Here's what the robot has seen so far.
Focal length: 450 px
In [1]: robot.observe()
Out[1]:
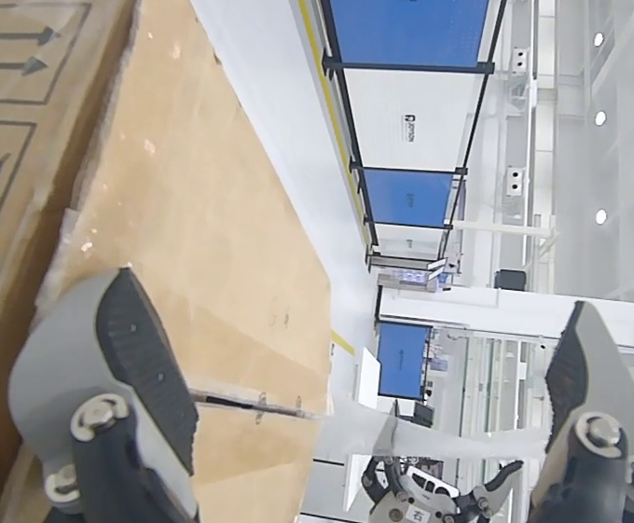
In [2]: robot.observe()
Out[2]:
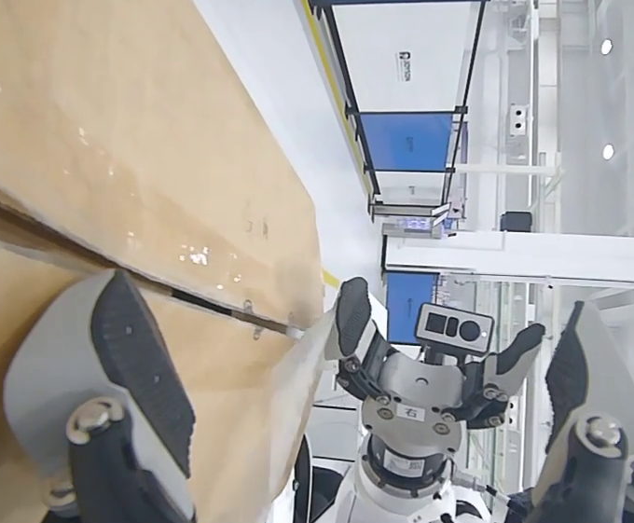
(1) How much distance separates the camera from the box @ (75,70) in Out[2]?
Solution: 4.8 inches.
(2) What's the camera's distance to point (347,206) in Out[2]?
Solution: 182.5 inches.
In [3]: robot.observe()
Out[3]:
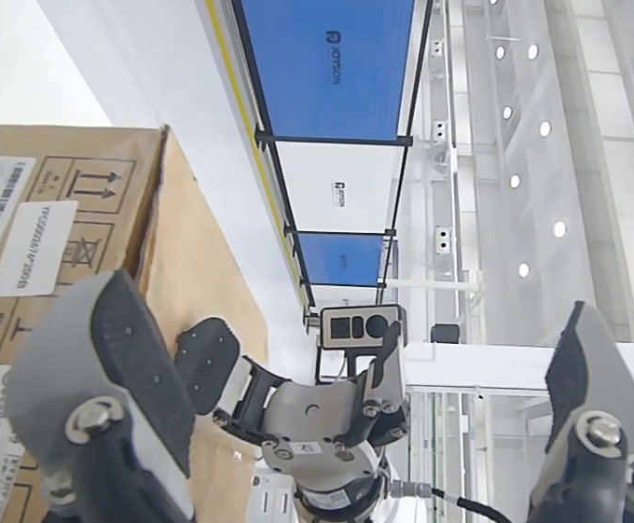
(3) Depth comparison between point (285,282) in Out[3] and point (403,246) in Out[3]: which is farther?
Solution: Point (403,246) in Out[3].
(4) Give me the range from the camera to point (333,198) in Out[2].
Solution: 159.8 inches.
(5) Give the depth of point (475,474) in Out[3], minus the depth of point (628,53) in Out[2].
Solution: 42.5 inches.
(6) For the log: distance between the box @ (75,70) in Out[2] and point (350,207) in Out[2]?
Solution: 186.8 inches.
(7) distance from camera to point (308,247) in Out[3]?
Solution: 186.9 inches.
